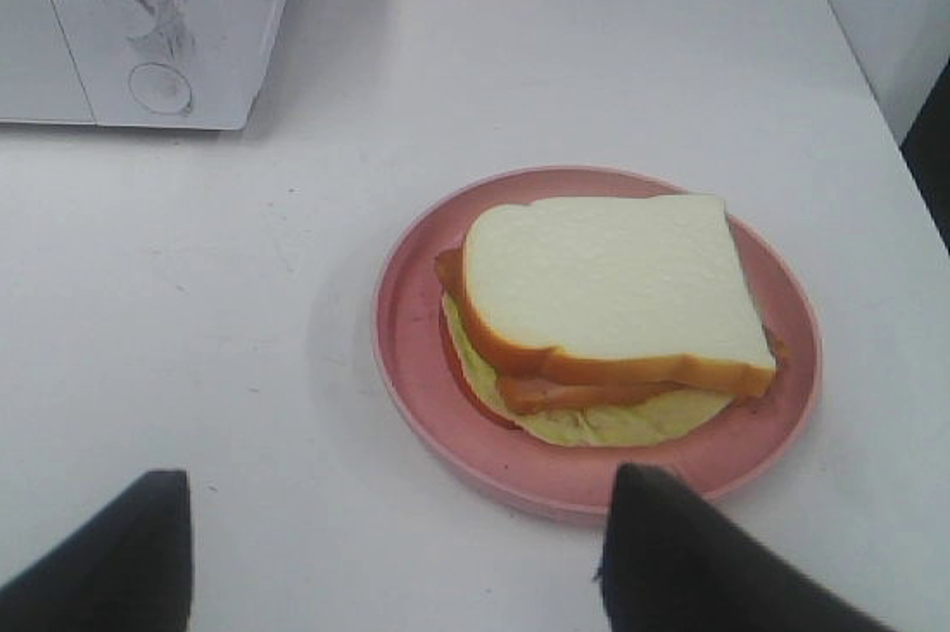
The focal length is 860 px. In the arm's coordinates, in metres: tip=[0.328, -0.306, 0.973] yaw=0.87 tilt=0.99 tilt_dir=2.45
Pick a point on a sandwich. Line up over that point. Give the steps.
Sandwich: pixel (601, 322)
Spot straight below the gripper: below the image
Error right in the image: about 0.093 m
Error up in the image: about 0.173 m
Image right, in the arm's axes = (cos(yaw), sin(yaw)) = (cos(0.87), sin(0.87)) = (0.645, 0.764)
Image up, in the arm's axes = (-sin(yaw), cos(yaw)) = (-0.764, 0.645)
Move = error right * image right + error up * image up = 0.093 * (0.645, 0.764) + 0.173 * (-0.764, 0.645) = (-0.072, 0.183) m
Target = tip + move = (0.328, -0.306) + (-0.072, 0.183) = (0.256, -0.123) m
Length of the move = sqrt((-0.072)^2 + 0.183^2) = 0.197 m
Lined up already (within 0.02 m)? 0.197 >= 0.02, so no
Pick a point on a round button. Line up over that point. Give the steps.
Round button: pixel (161, 88)
Spot straight below the gripper: below the image
Error right in the image: about -0.133 m
Error up in the image: about 0.355 m
Image right, in the arm's axes = (cos(yaw), sin(yaw)) = (cos(0.87), sin(0.87)) = (0.645, 0.764)
Image up, in the arm's axes = (-sin(yaw), cos(yaw)) = (-0.764, 0.645)
Move = error right * image right + error up * image up = -0.133 * (0.645, 0.764) + 0.355 * (-0.764, 0.645) = (-0.357, 0.127) m
Target = tip + move = (0.328, -0.306) + (-0.357, 0.127) = (-0.029, -0.179) m
Length of the move = sqrt((-0.357)^2 + 0.127^2) = 0.379 m
Lined up already (within 0.02 m)? 0.379 >= 0.02, so no
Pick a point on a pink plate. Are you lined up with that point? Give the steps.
Pink plate: pixel (563, 484)
Spot straight below the gripper: below the image
Error right in the image: about 0.077 m
Error up in the image: about 0.116 m
Image right, in the arm's axes = (cos(yaw), sin(yaw)) = (cos(0.87), sin(0.87)) = (0.645, 0.764)
Image up, in the arm's axes = (-sin(yaw), cos(yaw)) = (-0.764, 0.645)
Move = error right * image right + error up * image up = 0.077 * (0.645, 0.764) + 0.116 * (-0.764, 0.645) = (-0.039, 0.134) m
Target = tip + move = (0.328, -0.306) + (-0.039, 0.134) = (0.289, -0.172) m
Length of the move = sqrt((-0.039)^2 + 0.134^2) = 0.140 m
Lined up (within 0.02 m)? 0.140 >= 0.02, so no
